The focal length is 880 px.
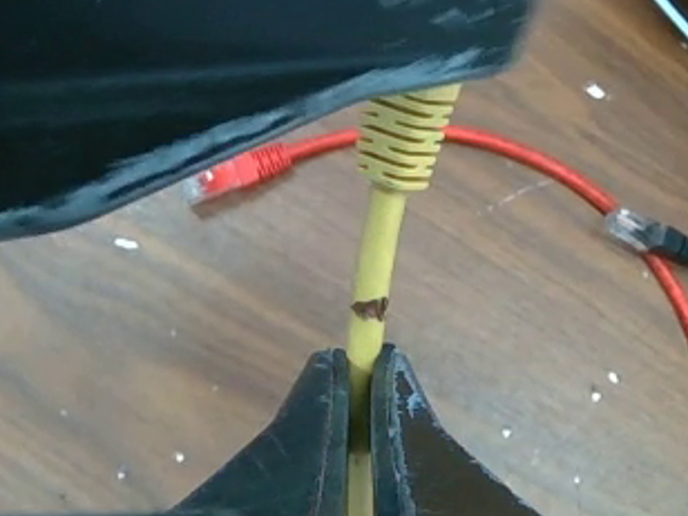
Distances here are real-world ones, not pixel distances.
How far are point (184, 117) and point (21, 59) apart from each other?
0.051ft

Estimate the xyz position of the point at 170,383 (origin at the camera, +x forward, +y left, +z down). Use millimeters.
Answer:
(337, 66, 48)

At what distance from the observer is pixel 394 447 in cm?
9.9

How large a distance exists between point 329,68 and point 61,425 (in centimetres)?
27.7

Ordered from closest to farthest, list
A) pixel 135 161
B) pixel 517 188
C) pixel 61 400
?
pixel 135 161 < pixel 61 400 < pixel 517 188

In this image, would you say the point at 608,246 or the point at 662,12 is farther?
the point at 662,12

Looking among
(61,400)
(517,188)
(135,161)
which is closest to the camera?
(135,161)

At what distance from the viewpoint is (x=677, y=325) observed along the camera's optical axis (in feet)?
1.14

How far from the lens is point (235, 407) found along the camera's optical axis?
0.34 meters

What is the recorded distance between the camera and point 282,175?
1.171 feet

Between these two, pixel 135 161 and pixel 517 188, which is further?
pixel 517 188

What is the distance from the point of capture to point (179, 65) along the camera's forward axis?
0.258 ft

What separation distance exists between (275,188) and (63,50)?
0.936ft

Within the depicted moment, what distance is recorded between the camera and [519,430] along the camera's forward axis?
1.104ft

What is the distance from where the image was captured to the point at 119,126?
3.01 inches

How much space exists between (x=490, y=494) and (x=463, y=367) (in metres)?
0.26

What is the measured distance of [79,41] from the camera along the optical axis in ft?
0.23

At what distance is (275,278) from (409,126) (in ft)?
0.74

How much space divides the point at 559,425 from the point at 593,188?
0.316 ft

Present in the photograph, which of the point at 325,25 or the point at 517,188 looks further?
the point at 517,188

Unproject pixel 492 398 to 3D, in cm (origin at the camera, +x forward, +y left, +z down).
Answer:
(33.9, -5.8, 5.4)

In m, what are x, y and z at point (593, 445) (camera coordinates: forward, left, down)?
(0.336, -0.096, 0.072)

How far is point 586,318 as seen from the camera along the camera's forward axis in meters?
0.35
